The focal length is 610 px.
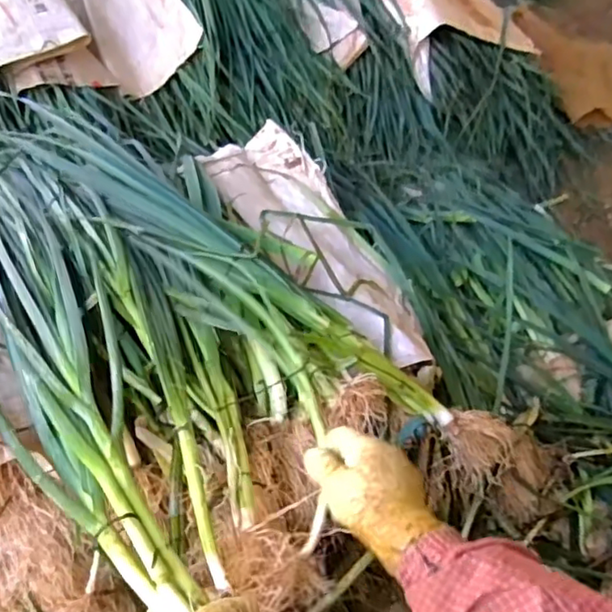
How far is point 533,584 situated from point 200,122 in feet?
3.624

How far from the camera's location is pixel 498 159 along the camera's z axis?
1.514m

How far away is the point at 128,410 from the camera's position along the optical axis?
1.929ft

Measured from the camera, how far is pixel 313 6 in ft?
5.040

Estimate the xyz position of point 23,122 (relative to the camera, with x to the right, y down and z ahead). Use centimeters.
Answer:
(-50.6, -32.6, 107.1)

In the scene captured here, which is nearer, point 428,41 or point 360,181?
point 360,181

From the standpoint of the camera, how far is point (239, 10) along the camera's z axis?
1.353 m

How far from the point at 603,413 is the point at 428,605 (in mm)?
720

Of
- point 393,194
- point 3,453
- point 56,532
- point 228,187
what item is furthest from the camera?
point 393,194

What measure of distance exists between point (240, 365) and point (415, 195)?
2.298 feet

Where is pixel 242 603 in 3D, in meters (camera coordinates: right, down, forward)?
(-0.042, 0.198, 0.382)

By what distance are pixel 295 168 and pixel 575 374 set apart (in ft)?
1.732

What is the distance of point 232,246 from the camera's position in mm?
705

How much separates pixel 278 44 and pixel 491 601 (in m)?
1.231

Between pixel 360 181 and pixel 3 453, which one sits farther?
pixel 360 181

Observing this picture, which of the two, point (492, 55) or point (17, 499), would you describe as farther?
point (492, 55)

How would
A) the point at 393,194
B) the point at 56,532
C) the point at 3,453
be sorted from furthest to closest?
the point at 393,194
the point at 56,532
the point at 3,453

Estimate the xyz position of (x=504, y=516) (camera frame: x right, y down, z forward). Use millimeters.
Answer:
(273, 295, 863)

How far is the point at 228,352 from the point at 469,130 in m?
1.041

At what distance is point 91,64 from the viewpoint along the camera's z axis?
122.3cm

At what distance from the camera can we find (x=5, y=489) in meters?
0.512

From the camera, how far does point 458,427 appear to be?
0.670 meters

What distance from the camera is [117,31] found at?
1303mm
